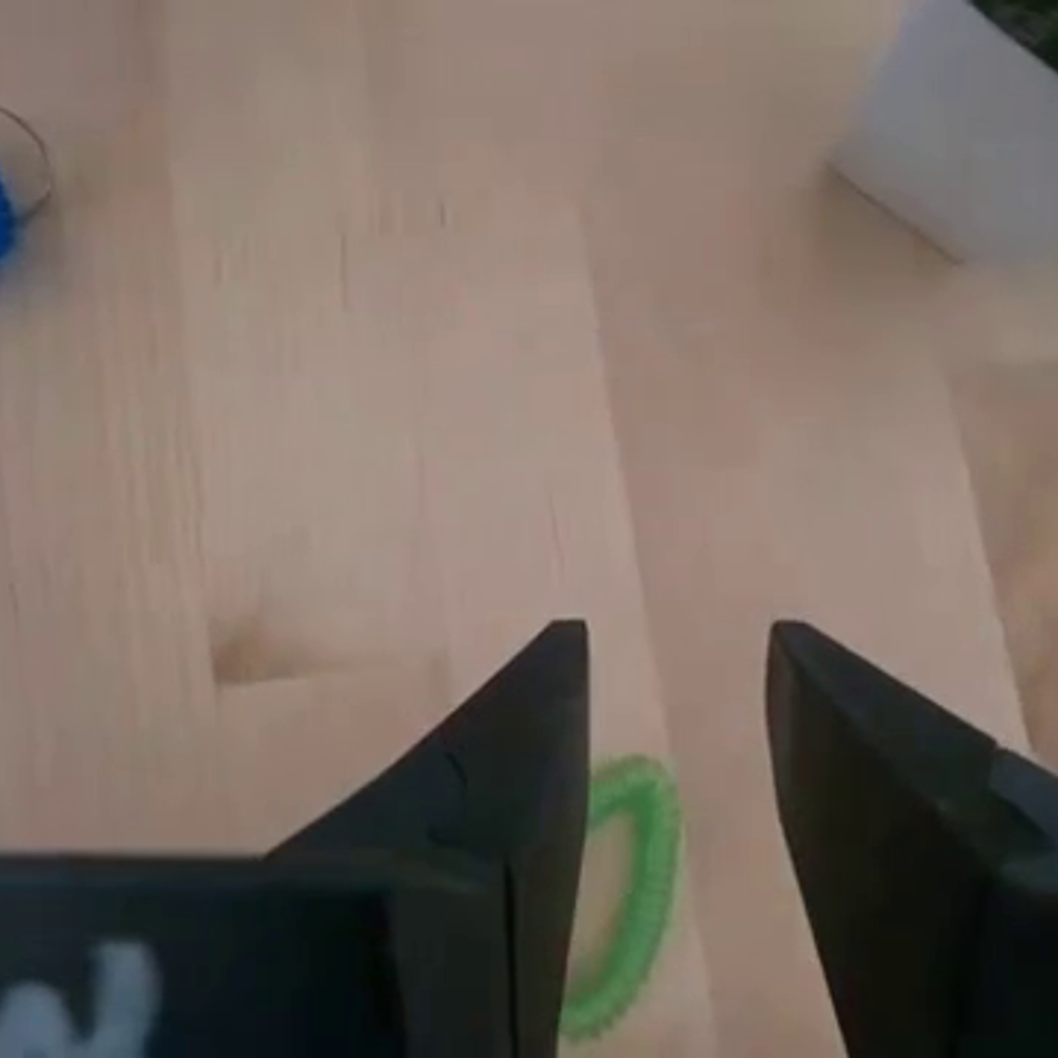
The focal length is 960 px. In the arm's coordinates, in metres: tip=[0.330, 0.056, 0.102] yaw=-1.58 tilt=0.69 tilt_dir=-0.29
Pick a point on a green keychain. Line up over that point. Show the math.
Green keychain: at (615, 853)
Spot straight below the gripper: (522, 752)
Gap right in the picture: about 0.021 m
Gap up in the picture: about -0.021 m
Picture right, in the arm's axes = (cos(yaw), sin(yaw)) = (cos(-1.58), sin(-1.58)) = (-0.009, -1.000)
Picture up, in the arm's axes = (-sin(yaw), cos(yaw)) = (1.000, -0.009)
Move = gap right * picture right + gap up * picture up = 0.021 * (-0.009, -1.000) + (-0.021) * (1.000, -0.009) = (-0.021, -0.021) m
Goal = tip + move = (0.330, 0.056) + (-0.021, -0.021) = (0.309, 0.035) m
Distance to move = sqrt((-0.021)^2 + (-0.021)^2) = 0.030 m
Lined up before the move (within 0.02 m)? 0.030 >= 0.02, so no
